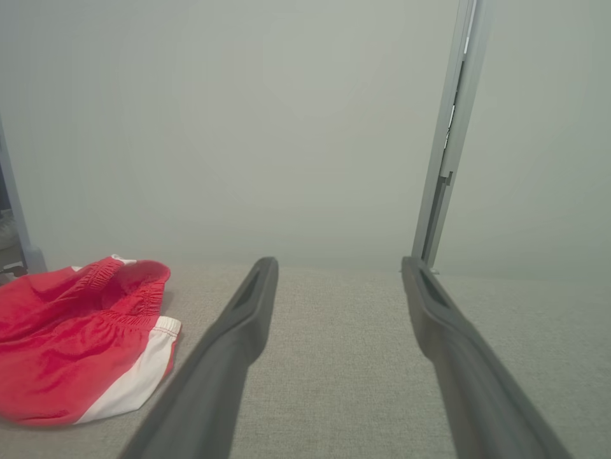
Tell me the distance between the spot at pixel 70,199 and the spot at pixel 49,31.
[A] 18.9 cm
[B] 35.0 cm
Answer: [B]
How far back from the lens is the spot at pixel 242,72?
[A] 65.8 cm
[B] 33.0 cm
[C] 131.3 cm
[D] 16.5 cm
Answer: [A]
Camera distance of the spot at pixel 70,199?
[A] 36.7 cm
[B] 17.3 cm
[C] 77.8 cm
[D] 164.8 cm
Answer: [C]
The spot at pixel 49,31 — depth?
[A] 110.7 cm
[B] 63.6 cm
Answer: [B]
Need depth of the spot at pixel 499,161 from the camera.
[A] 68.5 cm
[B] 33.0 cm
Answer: [A]
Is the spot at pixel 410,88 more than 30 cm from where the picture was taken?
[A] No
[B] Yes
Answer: [B]
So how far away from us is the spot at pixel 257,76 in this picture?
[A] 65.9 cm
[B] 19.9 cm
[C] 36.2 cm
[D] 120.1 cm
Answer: [A]
